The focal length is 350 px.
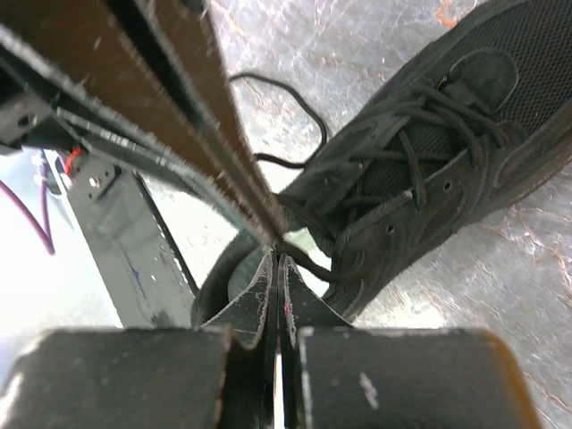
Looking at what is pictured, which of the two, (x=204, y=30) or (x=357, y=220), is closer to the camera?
(x=204, y=30)

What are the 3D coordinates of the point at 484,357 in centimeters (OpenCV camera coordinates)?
(1.9, 1.3, 3.3)

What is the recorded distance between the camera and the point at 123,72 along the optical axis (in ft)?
0.251

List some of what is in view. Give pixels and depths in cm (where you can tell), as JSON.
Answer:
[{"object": "shoe", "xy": [429, 161], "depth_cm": 15.1}, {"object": "lace", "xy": [315, 267]}]

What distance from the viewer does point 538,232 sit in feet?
0.669

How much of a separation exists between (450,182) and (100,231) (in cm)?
39.4

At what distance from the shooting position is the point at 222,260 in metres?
0.199

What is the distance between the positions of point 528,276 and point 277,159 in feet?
0.634

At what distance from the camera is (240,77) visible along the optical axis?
0.311 metres

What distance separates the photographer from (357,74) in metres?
0.258

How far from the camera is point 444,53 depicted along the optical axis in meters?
0.173

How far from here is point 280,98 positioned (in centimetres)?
29.1

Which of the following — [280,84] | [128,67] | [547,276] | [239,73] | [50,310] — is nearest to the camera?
[128,67]

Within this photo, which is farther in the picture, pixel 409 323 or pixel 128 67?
pixel 409 323

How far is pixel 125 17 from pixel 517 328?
0.813 ft

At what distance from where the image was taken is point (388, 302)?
24.8cm

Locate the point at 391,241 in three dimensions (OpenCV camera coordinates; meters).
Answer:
(0.045, 0.011, 0.148)

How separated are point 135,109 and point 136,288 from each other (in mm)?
343
